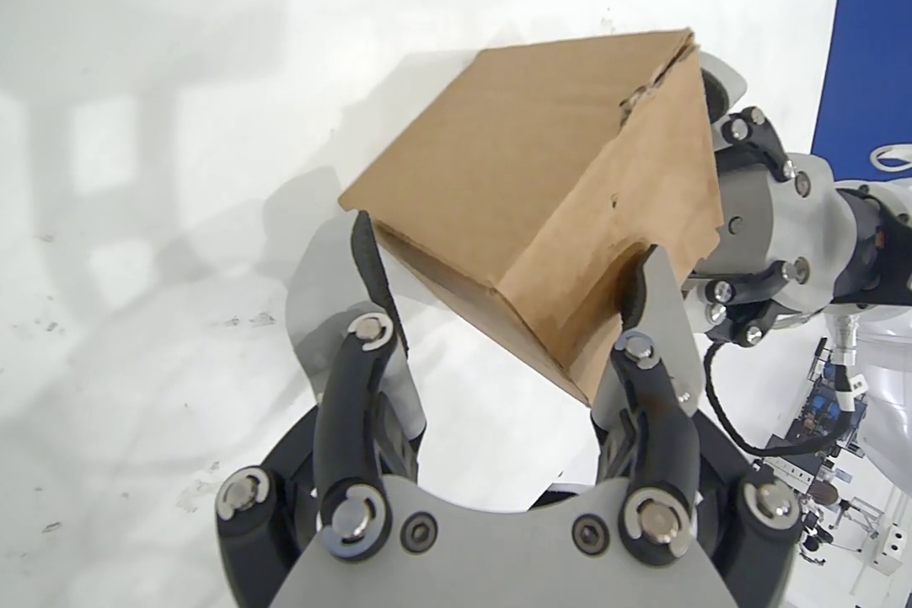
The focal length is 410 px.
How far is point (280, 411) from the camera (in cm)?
14.1
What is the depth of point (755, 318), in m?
0.171
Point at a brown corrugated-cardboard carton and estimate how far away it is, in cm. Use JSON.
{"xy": [523, 194], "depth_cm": 9.9}
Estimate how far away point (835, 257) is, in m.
0.176
